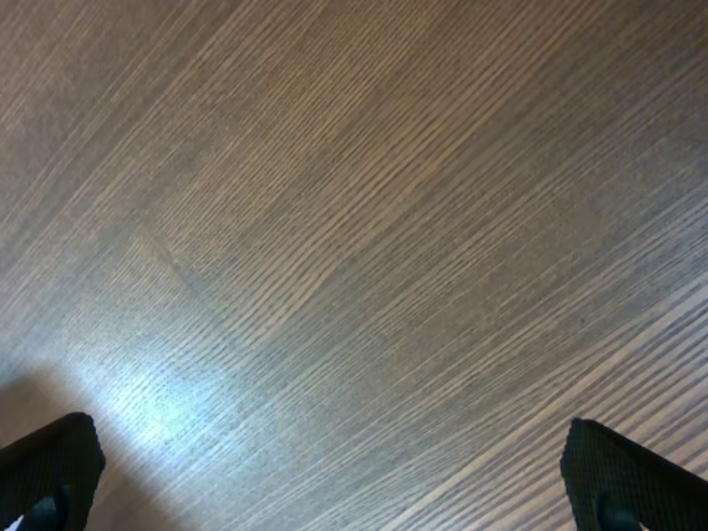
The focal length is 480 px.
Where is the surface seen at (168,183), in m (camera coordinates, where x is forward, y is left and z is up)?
(0.269, 0.106, 0.047)

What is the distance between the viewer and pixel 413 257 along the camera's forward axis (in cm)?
24.7

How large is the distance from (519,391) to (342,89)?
177 millimetres

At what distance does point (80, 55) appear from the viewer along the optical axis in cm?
27.2

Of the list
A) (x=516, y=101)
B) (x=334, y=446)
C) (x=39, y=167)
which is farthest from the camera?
(x=39, y=167)

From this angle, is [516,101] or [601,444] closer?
[601,444]

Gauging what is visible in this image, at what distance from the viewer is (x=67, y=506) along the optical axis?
0.082m

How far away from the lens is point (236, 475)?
0.278m

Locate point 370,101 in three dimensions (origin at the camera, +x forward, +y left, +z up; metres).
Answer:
(0.243, -0.008, 0.084)

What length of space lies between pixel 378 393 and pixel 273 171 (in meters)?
0.131

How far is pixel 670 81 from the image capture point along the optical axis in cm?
21.8

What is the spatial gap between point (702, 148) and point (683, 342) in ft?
0.290

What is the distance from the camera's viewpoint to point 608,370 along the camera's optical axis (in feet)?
0.768

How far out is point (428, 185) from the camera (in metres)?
0.242

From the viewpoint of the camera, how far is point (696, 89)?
0.710 ft

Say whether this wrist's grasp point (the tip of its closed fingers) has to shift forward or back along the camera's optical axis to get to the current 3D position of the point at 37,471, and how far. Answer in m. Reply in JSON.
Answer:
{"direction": "back", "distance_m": 0.022}

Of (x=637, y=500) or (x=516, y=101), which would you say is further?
(x=516, y=101)

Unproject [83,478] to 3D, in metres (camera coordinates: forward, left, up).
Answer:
(0.087, 0.051, -0.040)

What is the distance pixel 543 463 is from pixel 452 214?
0.133 m

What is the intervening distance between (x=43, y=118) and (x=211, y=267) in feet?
0.467

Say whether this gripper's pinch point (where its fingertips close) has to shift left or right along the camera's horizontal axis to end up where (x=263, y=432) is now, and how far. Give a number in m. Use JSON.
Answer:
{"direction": "left", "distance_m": 0.047}

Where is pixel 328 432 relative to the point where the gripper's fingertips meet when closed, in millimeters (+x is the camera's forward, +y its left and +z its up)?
(170, 10, -58)

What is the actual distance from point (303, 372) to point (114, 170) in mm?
162

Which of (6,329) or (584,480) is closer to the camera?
(584,480)

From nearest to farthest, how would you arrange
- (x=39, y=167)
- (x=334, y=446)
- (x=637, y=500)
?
(x=637, y=500)
(x=334, y=446)
(x=39, y=167)

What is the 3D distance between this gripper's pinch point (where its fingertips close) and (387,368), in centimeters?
16.3

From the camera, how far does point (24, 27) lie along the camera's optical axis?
0.910 ft
